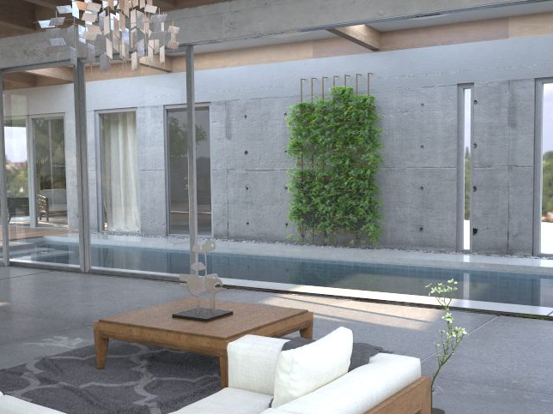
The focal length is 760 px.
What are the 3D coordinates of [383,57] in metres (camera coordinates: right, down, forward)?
(1.64, -2.30, 11.86)

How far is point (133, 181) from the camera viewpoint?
364 inches

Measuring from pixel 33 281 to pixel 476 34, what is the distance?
7046 millimetres

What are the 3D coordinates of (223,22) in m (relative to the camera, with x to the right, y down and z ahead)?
(-0.57, -1.98, 8.21)

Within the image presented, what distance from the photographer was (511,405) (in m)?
4.32

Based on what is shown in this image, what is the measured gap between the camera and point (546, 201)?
10.7m

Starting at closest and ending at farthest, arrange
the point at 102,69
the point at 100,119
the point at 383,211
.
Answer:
the point at 102,69, the point at 100,119, the point at 383,211

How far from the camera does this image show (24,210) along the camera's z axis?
1037 centimetres

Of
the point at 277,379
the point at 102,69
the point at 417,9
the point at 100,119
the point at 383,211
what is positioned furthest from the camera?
the point at 383,211

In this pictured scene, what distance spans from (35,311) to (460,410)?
14.6 feet

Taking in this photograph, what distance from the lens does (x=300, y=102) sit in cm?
1242

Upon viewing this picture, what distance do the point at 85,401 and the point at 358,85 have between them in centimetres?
864

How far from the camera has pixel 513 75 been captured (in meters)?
10.8

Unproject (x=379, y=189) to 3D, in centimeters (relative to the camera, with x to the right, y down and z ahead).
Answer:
(160, -26, 1191)

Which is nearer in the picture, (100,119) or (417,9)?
(417,9)

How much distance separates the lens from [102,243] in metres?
9.59

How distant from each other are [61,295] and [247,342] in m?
4.87

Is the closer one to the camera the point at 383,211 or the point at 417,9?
the point at 417,9

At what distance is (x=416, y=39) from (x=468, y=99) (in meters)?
1.26

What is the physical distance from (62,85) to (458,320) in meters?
5.97

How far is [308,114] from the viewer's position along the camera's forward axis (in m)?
12.4

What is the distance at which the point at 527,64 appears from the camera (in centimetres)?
1072

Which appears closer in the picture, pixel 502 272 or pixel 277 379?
pixel 277 379
